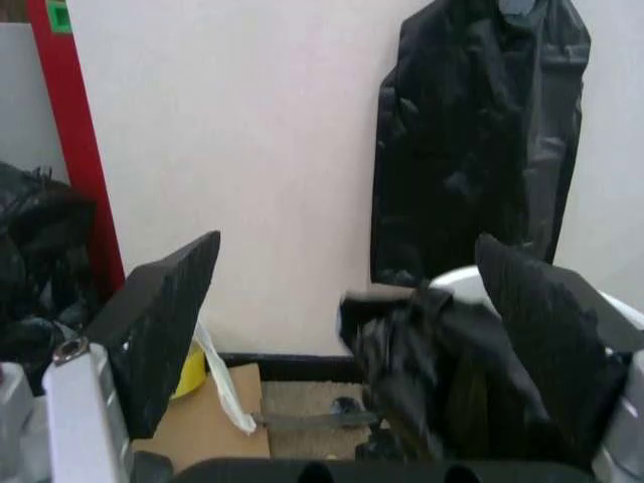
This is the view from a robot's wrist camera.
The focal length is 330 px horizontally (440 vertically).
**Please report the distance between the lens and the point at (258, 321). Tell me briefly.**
The point at (258, 321) sits 633 millimeters from the camera.

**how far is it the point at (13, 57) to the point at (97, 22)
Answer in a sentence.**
The vector from the point at (13, 57) to the point at (97, 22) has a length of 343 millimeters.

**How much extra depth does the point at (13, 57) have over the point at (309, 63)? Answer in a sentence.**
The difference in camera distance, the point at (13, 57) minus the point at (309, 63), is 157 millimeters.

